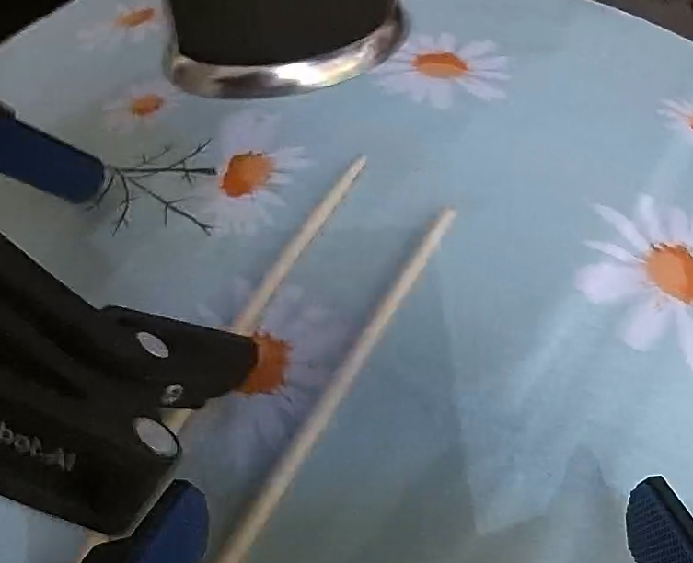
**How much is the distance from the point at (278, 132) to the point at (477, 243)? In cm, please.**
around 9 centimeters

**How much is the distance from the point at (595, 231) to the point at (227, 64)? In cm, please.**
around 16 centimeters

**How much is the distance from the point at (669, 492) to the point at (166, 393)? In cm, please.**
around 10 centimeters

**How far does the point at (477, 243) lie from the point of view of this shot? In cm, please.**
around 17 centimeters

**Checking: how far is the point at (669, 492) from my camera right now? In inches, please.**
around 4 inches

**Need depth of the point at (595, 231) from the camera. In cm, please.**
around 17 centimeters

